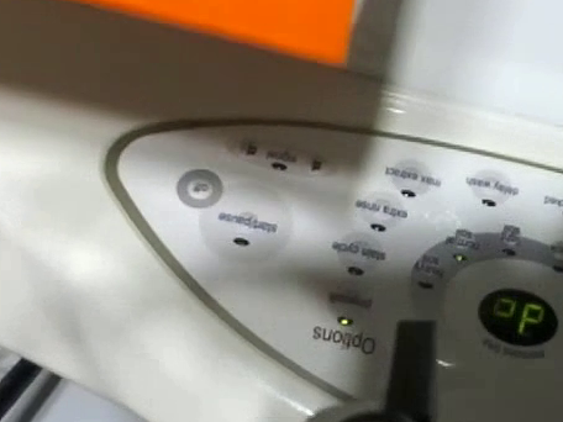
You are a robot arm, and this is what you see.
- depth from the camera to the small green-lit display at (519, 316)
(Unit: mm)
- I'd estimate 368mm.
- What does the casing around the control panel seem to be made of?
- It looks like smooth, pale plastic.
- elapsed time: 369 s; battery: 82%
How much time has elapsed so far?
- So far, 369 s have elapsed.
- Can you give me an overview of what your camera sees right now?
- I'm looking at a white appliance control panel, upside down in my view, with labelled buttons and a lit green display on the right. A flat orange object covers part of the top edge, and a dark, blurry shape pokes in at the bottom. Shadows fall across the pale surface around the panel.
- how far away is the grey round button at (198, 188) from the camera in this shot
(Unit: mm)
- Close to 396mm.
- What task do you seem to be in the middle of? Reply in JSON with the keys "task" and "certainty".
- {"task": "operating the control panel of a washing machine", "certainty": "medium"}
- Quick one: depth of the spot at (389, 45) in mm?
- 420mm from the camera.
